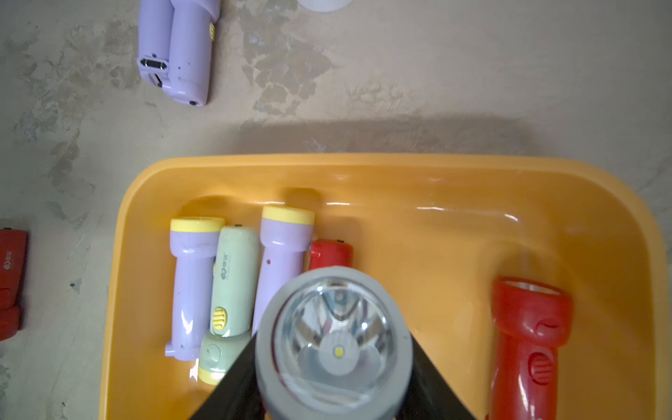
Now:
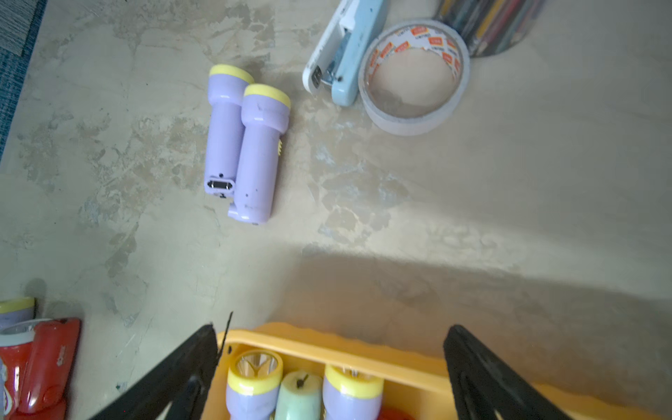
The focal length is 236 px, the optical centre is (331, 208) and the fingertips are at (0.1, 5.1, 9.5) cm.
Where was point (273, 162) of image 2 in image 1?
[205, 41]
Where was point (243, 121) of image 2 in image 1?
[172, 2]
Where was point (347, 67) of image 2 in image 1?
out of view
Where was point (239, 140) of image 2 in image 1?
[170, 21]
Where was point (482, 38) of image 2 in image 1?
out of view
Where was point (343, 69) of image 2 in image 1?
out of view
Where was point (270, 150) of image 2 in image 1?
[201, 28]
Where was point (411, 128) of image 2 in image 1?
[332, 4]
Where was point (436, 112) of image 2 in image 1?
out of view
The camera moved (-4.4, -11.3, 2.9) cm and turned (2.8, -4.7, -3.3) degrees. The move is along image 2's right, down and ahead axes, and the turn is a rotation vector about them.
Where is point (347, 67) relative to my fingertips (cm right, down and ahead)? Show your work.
In image 1: out of view, so can't triangulate
Depth by eye ≈ 21.4 cm
Right of the camera ≈ 1.4 cm
Down from the camera ≈ -11.9 cm
Offset = (right, down, depth) − fingertips = (1.4, -11.9, 21.4) − (0.1, 5.1, 9.5) = (1.3, -17.0, 11.9) cm
If I closed now, would that point be between the fingertips? no
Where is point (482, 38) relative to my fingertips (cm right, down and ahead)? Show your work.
In image 1: out of view, so can't triangulate
Depth by eye ≈ 19.4 cm
Right of the camera ≈ 12.4 cm
Down from the camera ≈ -13.0 cm
Offset = (right, down, depth) − fingertips = (12.4, -13.0, 19.4) − (0.1, 5.1, 9.5) = (12.3, -18.1, 9.9) cm
If I closed now, would that point be between the fingertips? no
